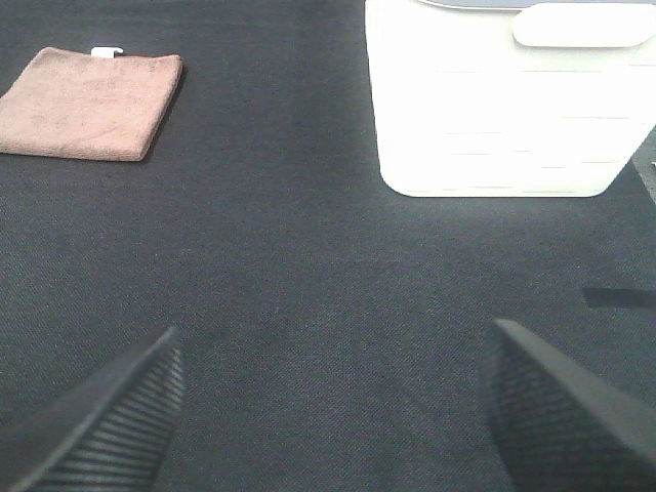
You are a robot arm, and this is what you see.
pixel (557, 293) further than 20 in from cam nope
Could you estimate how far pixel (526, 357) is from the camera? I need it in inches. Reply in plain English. Measured from the camera, pixel (526, 357) is 3.9 in away.
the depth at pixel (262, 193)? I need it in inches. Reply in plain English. The z-distance from the camera to pixel (262, 193) is 18.6 in.
